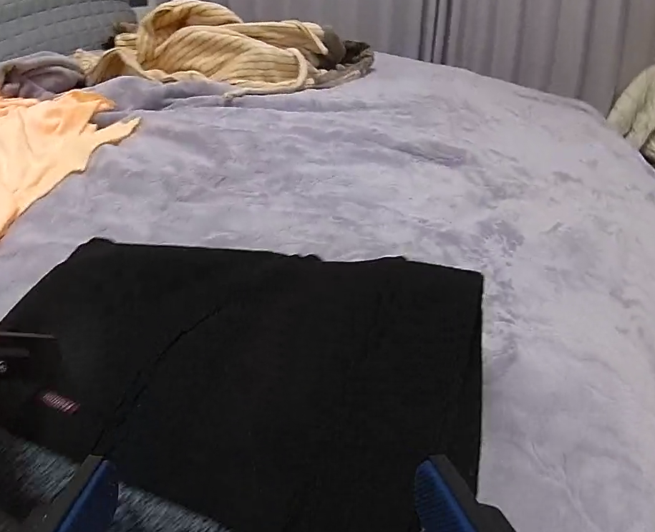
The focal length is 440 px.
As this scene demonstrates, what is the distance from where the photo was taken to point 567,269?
14.76 inches

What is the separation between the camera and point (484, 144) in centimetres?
68.1

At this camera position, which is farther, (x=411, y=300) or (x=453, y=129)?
(x=453, y=129)

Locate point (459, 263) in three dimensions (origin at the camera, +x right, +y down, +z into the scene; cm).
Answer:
(11.3, -0.5, 36.5)

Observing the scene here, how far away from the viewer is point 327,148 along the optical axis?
56.3cm

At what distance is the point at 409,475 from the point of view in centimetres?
14.3

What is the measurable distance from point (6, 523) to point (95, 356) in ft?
0.334

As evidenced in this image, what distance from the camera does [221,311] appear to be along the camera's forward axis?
0.211 meters

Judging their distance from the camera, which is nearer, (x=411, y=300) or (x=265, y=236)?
(x=411, y=300)

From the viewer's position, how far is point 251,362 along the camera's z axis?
0.606 feet

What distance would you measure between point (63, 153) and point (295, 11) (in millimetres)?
1594

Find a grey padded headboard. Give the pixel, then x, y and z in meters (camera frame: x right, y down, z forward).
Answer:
[3,22], at (-1.065, -0.944, 1.066)

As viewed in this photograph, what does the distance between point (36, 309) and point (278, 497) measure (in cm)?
18.4

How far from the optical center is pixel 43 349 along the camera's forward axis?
0.144 m

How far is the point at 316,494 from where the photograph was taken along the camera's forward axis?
0.447ft

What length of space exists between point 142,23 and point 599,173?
41.11 inches

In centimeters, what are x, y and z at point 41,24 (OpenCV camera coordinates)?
(-99.6, -97.6, 121.3)

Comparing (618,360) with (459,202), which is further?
(459,202)
